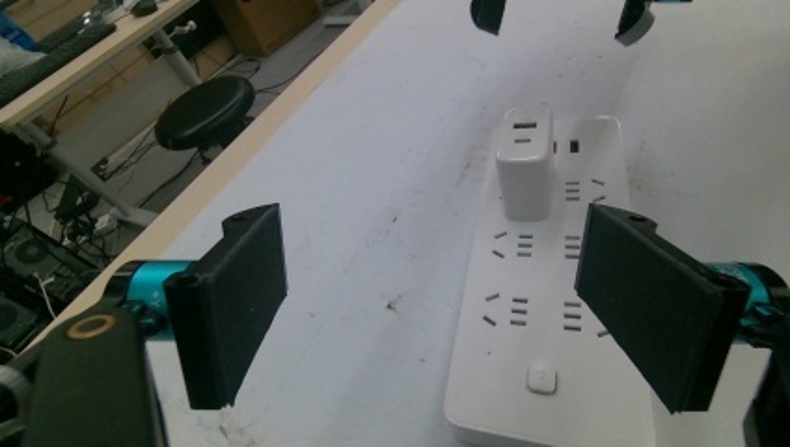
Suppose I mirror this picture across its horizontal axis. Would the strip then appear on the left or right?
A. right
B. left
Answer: A. right
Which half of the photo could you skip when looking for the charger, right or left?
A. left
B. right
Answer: A. left
